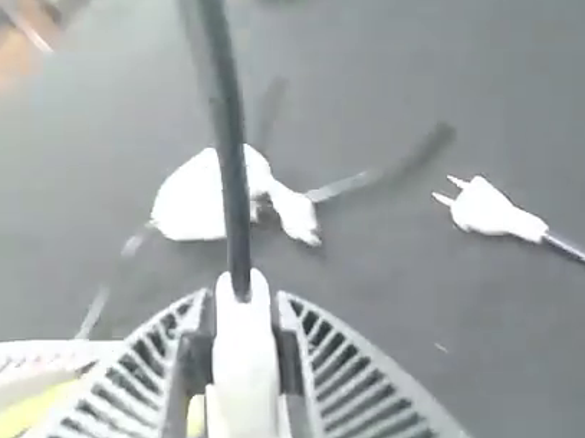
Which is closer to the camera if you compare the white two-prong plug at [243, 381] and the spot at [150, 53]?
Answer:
The white two-prong plug at [243, 381].
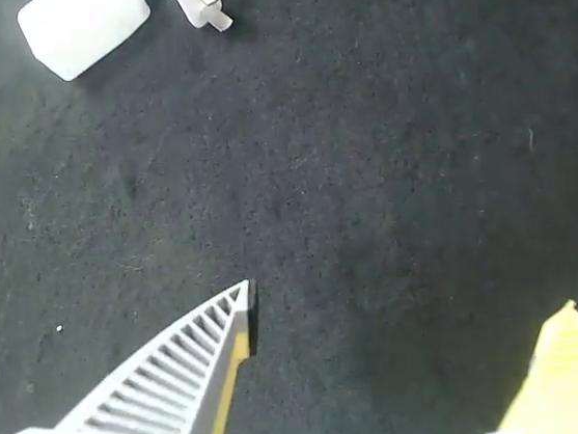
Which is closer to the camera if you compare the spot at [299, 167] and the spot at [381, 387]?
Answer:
The spot at [381, 387].
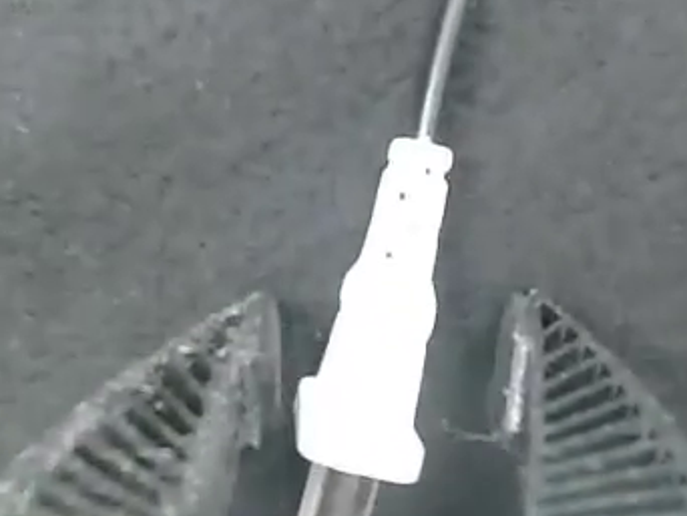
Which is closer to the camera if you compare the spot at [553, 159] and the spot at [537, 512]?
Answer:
The spot at [537, 512].
